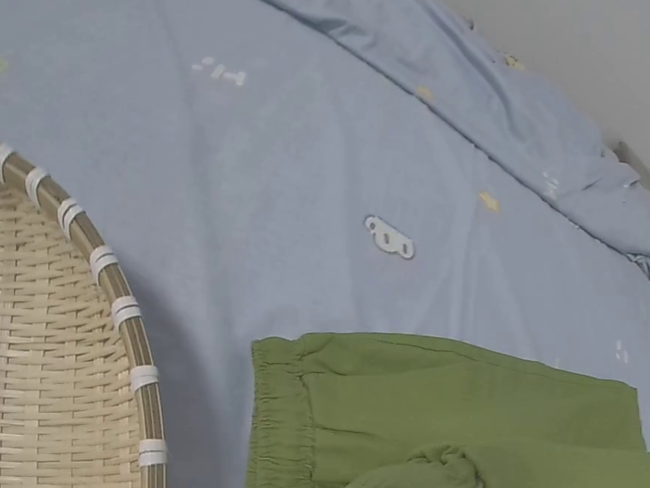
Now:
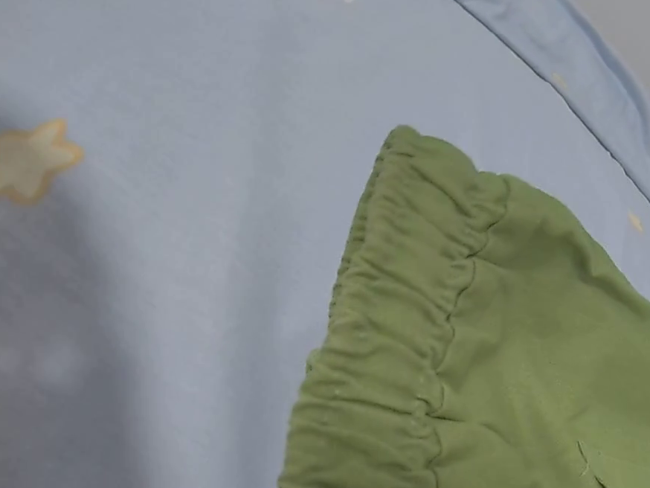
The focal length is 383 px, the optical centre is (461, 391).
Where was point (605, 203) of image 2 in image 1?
[459, 196]
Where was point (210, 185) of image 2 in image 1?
[185, 265]
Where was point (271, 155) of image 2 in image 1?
[212, 238]
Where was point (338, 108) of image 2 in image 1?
[245, 192]
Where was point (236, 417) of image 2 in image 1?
[222, 378]
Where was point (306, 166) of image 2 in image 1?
[232, 240]
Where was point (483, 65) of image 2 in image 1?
[351, 104]
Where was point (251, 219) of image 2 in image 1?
[210, 280]
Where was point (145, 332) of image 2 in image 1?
[174, 346]
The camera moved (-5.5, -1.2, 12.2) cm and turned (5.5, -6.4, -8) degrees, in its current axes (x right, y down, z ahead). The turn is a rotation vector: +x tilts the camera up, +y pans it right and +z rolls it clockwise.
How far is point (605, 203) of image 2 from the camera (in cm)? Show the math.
In image 1: (459, 196)
Lens distortion: too large to triangulate
Estimated depth: about 30.6 cm
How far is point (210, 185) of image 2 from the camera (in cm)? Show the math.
In image 1: (185, 265)
Lens distortion: too large to triangulate
Estimated depth: about 10.2 cm
